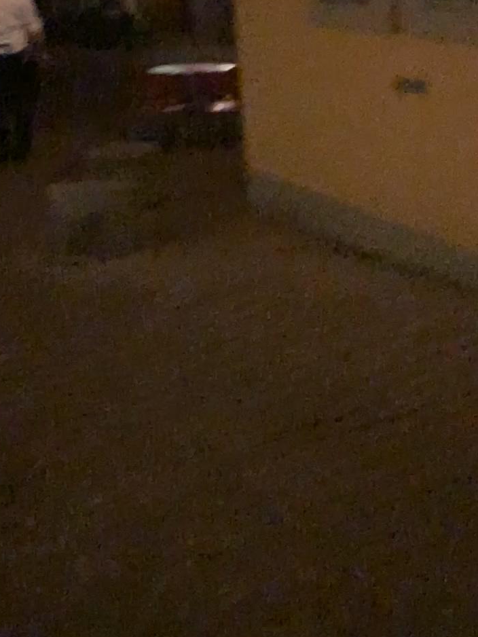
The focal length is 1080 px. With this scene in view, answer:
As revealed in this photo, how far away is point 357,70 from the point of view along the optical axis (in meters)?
4.73

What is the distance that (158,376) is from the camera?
4.05 m

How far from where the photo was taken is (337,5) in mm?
4648

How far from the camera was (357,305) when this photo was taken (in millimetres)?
4597

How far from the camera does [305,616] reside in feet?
8.46

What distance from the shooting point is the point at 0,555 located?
2.88 m

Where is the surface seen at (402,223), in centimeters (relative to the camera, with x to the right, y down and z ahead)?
(72, -42, 477)

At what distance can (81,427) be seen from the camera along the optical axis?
12.0 feet

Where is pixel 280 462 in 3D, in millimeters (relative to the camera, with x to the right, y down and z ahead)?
(126, 433, 3330)

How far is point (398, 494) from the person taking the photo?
310 centimetres

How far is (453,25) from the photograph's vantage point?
4065 millimetres

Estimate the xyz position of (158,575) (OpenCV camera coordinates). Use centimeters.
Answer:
(-20, 63, 277)
